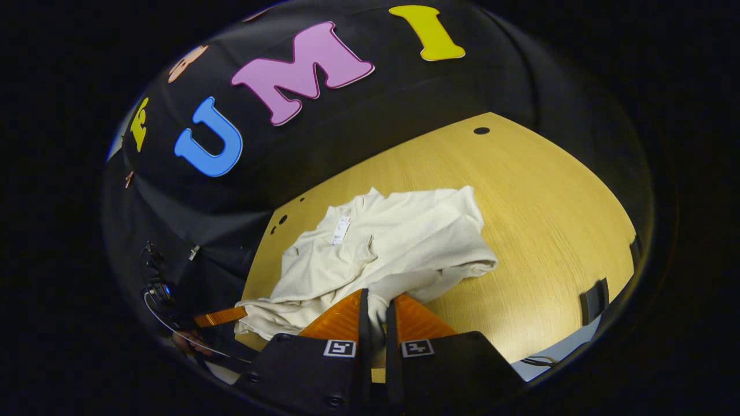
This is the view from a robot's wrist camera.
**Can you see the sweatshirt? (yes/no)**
Yes.

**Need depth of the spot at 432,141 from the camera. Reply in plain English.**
That's 0.572 m.

